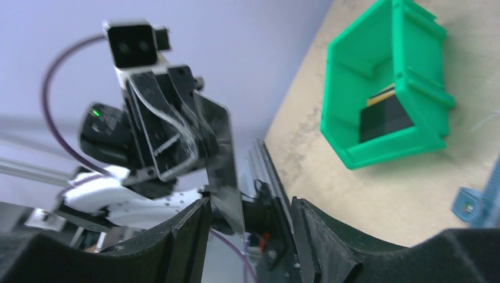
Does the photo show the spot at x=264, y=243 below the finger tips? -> Yes.
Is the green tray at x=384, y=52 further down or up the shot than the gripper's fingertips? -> The green tray at x=384, y=52 is further up in the shot.
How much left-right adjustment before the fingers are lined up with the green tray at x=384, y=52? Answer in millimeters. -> Just about 185mm right.
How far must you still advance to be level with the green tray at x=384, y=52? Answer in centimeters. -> Close to 25.6cm.
